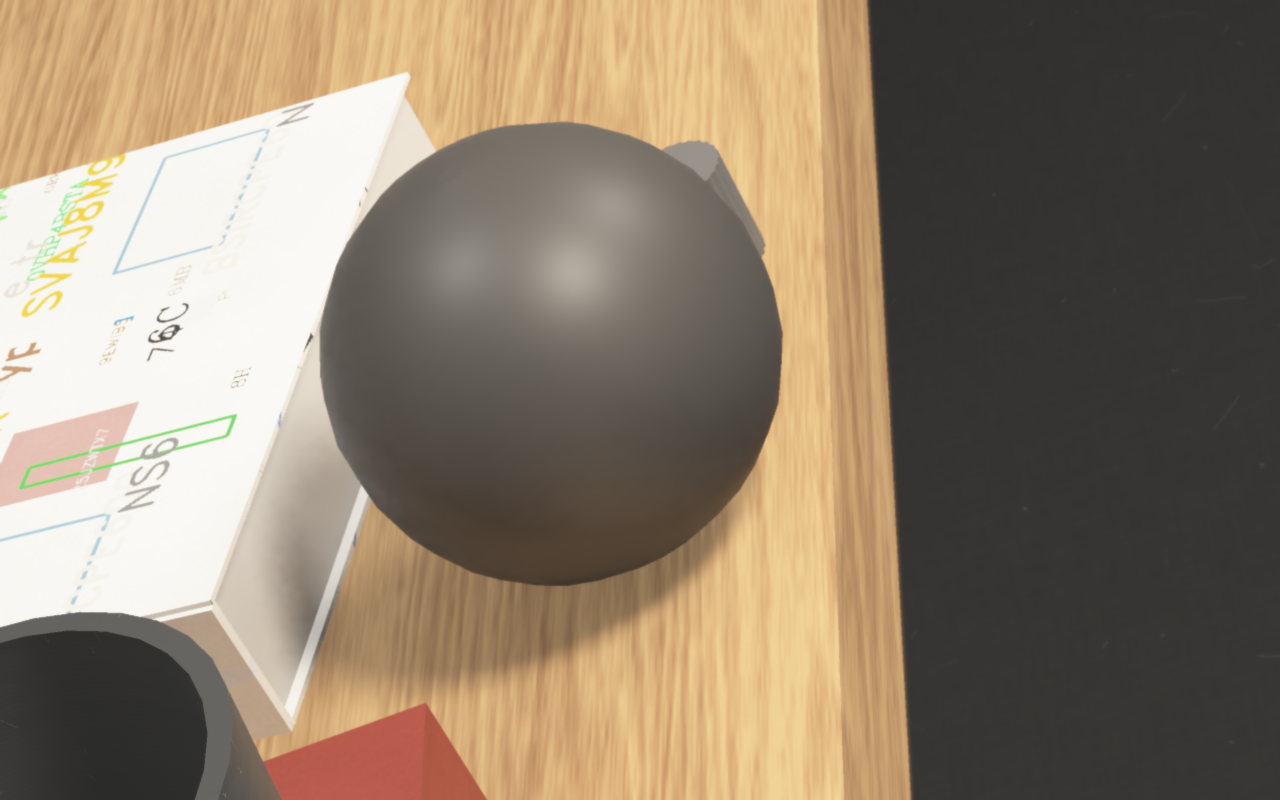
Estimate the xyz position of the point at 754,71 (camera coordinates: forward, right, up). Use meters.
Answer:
(0.680, 0.020, 0.056)

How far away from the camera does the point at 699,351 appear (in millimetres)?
547

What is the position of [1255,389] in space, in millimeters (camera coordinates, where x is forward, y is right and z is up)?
(2054, 318, 5)

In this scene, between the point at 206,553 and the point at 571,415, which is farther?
the point at 206,553

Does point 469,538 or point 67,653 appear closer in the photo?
point 67,653

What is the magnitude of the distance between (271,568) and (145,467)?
1.14 inches

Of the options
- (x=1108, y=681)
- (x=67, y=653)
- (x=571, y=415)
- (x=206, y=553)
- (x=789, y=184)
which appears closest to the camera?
(x=67, y=653)

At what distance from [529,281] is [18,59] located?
0.978 feet

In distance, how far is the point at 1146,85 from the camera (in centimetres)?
231.9

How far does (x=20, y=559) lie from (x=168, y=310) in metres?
0.059

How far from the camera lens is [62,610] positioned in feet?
1.937

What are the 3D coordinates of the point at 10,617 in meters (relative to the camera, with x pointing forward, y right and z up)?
(0.595, -0.094, -0.033)

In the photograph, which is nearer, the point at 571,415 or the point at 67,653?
the point at 67,653

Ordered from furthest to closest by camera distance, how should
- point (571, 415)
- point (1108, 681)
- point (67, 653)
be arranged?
point (1108, 681) > point (571, 415) > point (67, 653)

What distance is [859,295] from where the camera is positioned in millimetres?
644

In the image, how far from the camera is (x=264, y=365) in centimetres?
62.0

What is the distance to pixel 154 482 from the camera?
1.992ft

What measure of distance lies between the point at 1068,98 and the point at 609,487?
5.989 ft

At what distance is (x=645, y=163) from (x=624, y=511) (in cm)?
4.9

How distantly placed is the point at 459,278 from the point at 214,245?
12.3 cm

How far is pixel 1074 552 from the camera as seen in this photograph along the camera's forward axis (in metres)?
2.015

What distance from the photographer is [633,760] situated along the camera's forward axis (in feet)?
1.800

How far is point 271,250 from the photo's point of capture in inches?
25.50
